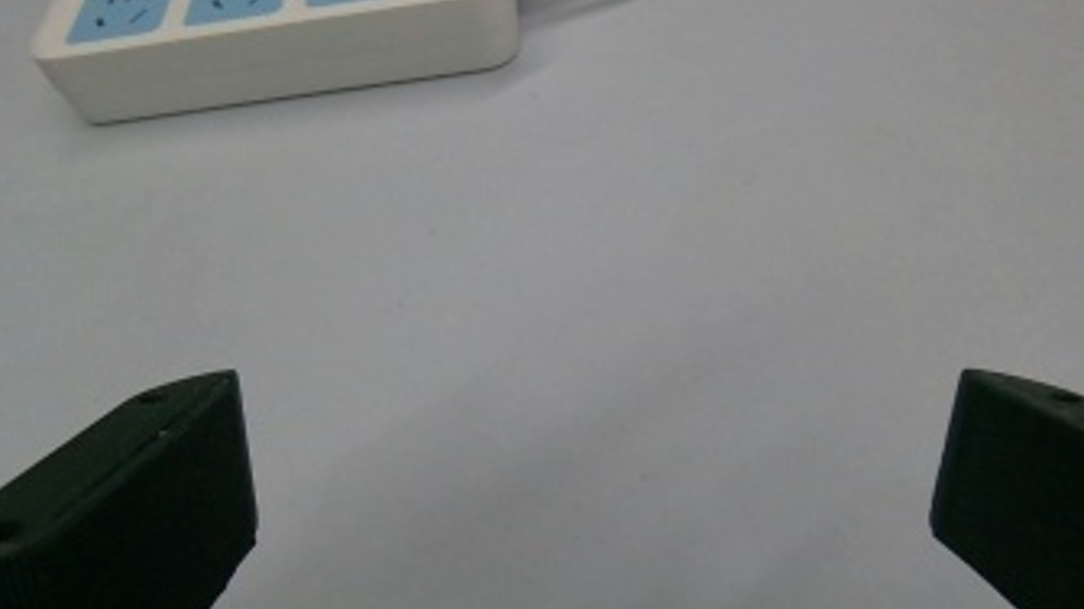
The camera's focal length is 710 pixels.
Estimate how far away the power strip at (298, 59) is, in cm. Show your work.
Real span ≈ 15.7 cm
Endpoints: (37, 59), (509, 59)
Apparent span = 509 − 37 = 472 px
Depth = focal length × real span ÷ apparent span = 710 × 15.7 ÷ 472 = 23.6 cm
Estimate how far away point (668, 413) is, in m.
0.171
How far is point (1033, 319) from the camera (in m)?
0.171
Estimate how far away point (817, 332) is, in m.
0.176
